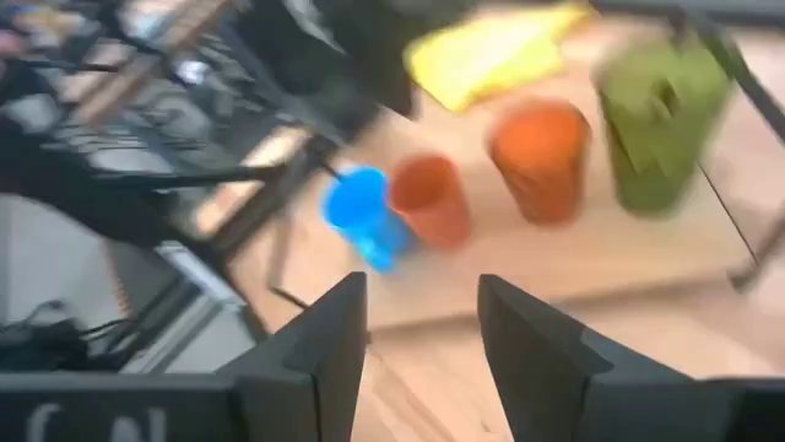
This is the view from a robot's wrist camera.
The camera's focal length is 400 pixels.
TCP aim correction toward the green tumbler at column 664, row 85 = right 20.7 centimetres / up 4.5 centimetres
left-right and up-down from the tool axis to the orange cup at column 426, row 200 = right 2.9 centimetres / down 8.5 centimetres
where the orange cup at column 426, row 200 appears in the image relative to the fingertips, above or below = above
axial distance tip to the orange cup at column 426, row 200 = 34.7 centimetres
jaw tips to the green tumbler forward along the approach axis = 24.1 centimetres
